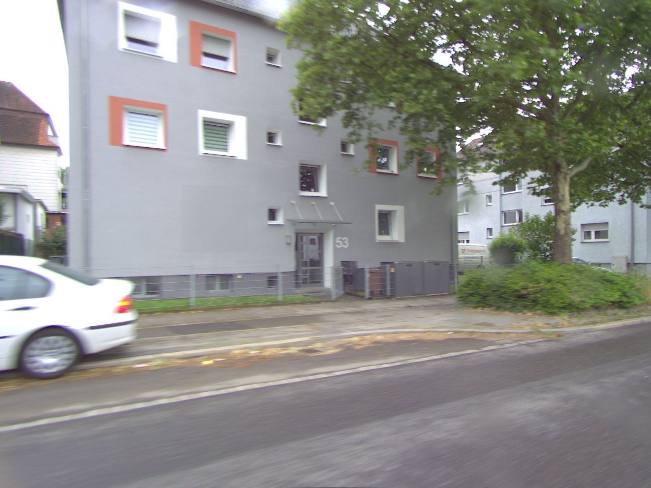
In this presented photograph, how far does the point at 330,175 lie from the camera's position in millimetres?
16090

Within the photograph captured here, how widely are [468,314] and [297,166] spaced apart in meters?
9.01

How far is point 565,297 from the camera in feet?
26.6

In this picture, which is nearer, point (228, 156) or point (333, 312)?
point (333, 312)

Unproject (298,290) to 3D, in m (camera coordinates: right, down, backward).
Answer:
(-0.94, 1.56, -13.91)

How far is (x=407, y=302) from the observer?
12.3 metres

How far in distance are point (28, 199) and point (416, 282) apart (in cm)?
2003

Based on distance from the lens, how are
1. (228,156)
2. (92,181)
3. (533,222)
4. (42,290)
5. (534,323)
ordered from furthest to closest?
(533,222), (228,156), (92,181), (534,323), (42,290)

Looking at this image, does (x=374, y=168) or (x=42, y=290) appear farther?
(x=374, y=168)

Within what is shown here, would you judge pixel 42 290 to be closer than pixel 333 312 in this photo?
Yes

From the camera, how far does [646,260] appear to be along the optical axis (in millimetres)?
23258

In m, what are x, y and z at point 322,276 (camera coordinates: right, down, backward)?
(-0.11, 1.29, -16.37)

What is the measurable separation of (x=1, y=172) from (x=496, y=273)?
39.7 m

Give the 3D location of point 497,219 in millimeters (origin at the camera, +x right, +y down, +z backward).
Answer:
(13796, -1890, -31620)

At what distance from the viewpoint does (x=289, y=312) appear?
9.99m

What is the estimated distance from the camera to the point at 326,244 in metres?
16.2

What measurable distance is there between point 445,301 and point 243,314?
628 centimetres

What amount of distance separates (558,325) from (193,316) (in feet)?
25.4

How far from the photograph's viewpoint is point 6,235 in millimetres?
15438

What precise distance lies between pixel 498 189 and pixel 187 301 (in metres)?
27.8

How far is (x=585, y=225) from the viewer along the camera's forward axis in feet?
85.0

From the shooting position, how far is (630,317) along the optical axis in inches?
328

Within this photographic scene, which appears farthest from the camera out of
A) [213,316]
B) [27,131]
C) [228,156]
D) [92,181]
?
[27,131]
